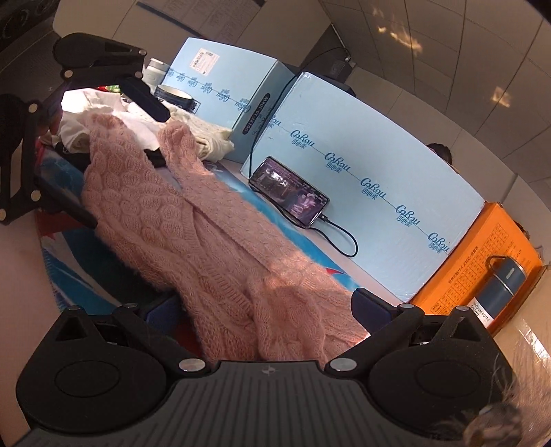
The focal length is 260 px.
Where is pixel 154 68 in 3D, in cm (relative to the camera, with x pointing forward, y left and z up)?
(71.3, 39.9, 56.8)

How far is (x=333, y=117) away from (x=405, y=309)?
18.92 inches

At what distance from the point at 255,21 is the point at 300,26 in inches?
31.01

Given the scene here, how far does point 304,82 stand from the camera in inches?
19.15

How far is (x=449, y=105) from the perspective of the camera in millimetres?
2743

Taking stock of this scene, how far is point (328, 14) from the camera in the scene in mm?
2551

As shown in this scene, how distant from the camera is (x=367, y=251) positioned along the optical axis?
49.5 centimetres

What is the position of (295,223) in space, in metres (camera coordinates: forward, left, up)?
(0.499, -0.055, 0.011)

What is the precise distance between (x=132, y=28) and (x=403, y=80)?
3.782 metres

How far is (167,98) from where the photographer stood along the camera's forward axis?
58.2cm

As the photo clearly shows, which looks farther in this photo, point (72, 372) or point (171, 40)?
point (171, 40)

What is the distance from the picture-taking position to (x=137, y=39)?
149.0 cm

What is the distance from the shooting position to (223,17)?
6.016 ft

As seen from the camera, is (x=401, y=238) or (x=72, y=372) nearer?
(x=72, y=372)

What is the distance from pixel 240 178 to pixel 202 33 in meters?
2.231

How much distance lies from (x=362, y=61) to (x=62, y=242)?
474.5cm

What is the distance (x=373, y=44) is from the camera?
2710 millimetres

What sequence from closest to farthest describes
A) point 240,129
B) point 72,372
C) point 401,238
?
point 72,372 → point 401,238 → point 240,129

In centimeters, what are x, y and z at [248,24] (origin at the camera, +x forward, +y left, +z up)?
(207.8, 19.7, 216.0)

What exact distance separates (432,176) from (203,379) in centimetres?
52.2

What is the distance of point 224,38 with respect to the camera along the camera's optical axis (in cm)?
204.8

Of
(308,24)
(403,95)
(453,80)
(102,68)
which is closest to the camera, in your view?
(102,68)

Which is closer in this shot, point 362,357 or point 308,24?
point 362,357
